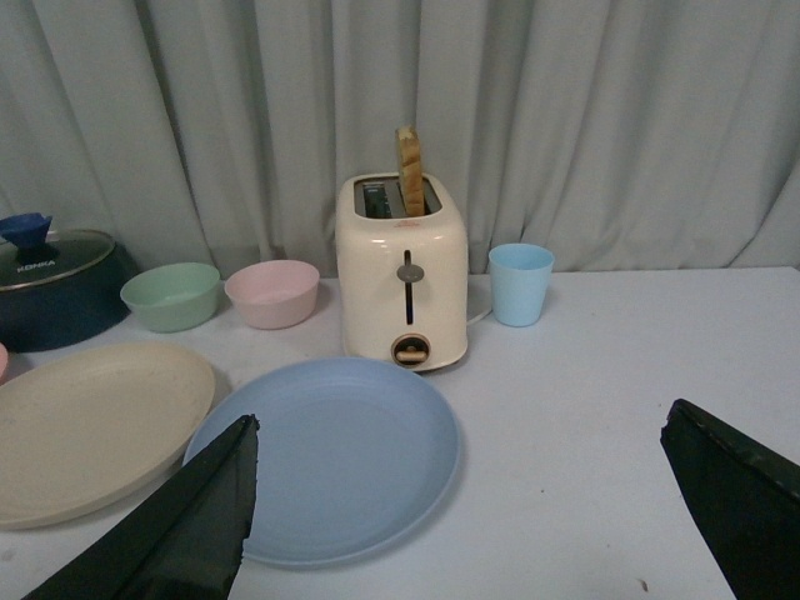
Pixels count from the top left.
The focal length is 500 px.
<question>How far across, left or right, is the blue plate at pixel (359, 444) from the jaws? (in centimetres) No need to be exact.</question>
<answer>5 cm left</answer>
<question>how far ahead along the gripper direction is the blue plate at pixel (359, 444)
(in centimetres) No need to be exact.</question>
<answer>25 cm</answer>
